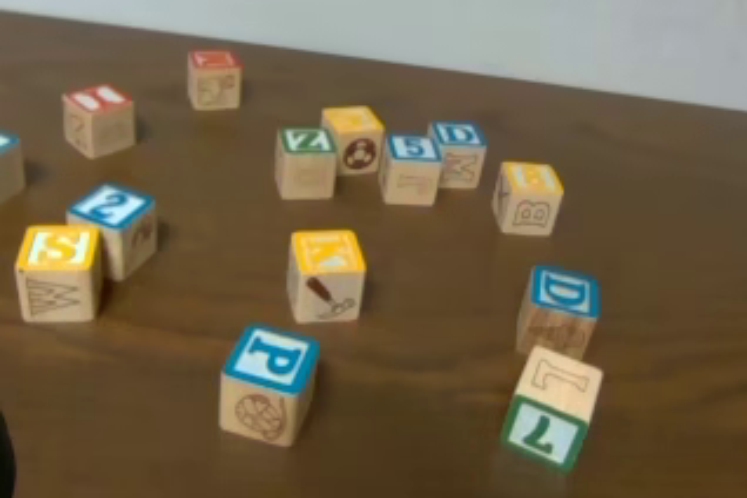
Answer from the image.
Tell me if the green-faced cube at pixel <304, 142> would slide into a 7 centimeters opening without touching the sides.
yes
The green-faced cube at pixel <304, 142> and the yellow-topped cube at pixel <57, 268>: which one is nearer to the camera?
The closer one is the yellow-topped cube.
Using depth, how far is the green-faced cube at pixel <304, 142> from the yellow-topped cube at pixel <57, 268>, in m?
Around 0.156 meters.
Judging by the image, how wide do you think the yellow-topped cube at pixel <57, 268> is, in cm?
Something like 3.2 centimeters.
